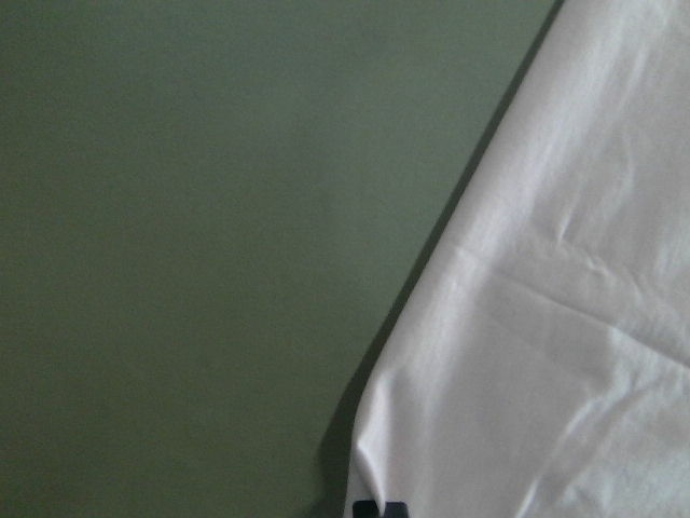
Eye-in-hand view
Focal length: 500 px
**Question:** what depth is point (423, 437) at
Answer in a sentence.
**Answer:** Point (423, 437) appears at a camera distance of 16.8 centimeters.

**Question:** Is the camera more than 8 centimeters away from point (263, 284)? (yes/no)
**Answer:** Yes.

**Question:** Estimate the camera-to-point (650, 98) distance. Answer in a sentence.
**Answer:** Relative to the camera, point (650, 98) sits at a depth of 18.8 centimeters.

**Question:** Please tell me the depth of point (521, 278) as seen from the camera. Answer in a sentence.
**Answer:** The camera sees point (521, 278) at a depth of 17.7 centimeters.

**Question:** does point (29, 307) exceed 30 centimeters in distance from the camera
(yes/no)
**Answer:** No.

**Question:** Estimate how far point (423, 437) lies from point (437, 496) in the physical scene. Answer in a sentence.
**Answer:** Point (437, 496) and point (423, 437) sit about 2.0 centimeters from each other.

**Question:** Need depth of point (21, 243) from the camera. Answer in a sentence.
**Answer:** Point (21, 243) appears at a camera distance of 17.3 centimeters.

